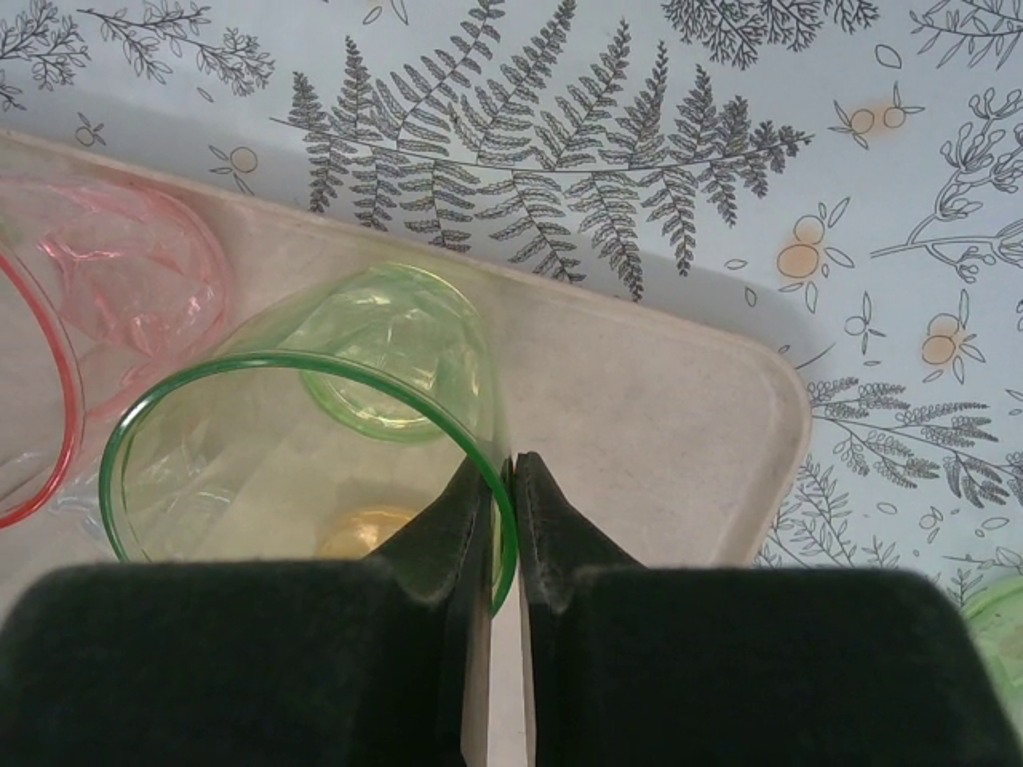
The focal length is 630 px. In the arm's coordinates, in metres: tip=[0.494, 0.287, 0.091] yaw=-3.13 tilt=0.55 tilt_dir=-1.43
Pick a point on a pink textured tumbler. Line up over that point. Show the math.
Pink textured tumbler: pixel (112, 270)
Spot straight below the gripper: (527, 371)
Offset right in the picture ~ -0.122 m
Offset up in the picture ~ 0.036 m
Picture right, in the arm's axes = (cos(yaw), sin(yaw)) = (cos(-3.13), sin(-3.13)) = (-1.000, -0.012)
Picture up, in the arm's axes = (-sin(yaw), cos(yaw)) = (0.012, -1.000)
Move = offset right * picture right + offset up * picture up = -0.122 * (-1.000, -0.012) + 0.036 * (0.012, -1.000) = (0.122, -0.035) m
New position = tip + move = (0.494, 0.287) + (0.122, -0.035) = (0.616, 0.252) m
Length of the move = sqrt(0.122**2 + (-0.035)**2) = 0.127 m
Lined up before the move (within 0.02 m)? 0.127 >= 0.02, so no
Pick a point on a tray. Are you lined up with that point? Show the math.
Tray: pixel (668, 424)
Spot straight below the gripper: (527, 371)
Offset right in the picture ~ 0.050 m
Offset up in the picture ~ -0.019 m
Picture right, in the arm's axes = (cos(yaw), sin(yaw)) = (cos(-3.13), sin(-3.13)) = (-1.000, -0.012)
Picture up, in the arm's axes = (-sin(yaw), cos(yaw)) = (0.012, -1.000)
Move = offset right * picture right + offset up * picture up = 0.050 * (-1.000, -0.012) + (-0.019) * (0.012, -1.000) = (-0.050, 0.018) m
New position = tip + move = (0.494, 0.287) + (-0.050, 0.018) = (0.444, 0.305) m
Length of the move = sqrt((-0.050)**2 + 0.018**2) = 0.053 m
Lined up (within 0.02 m)? 0.053 >= 0.02, so no
